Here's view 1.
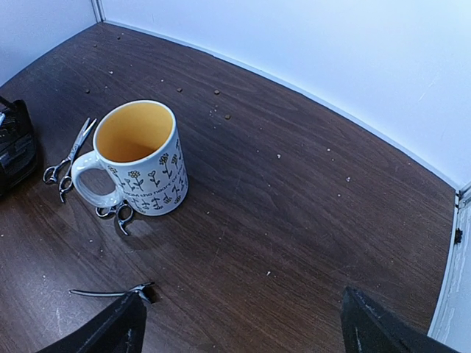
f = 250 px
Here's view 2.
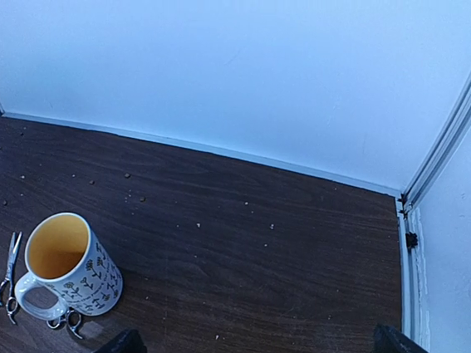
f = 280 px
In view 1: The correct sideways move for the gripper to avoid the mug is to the right.
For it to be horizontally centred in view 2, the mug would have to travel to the right.
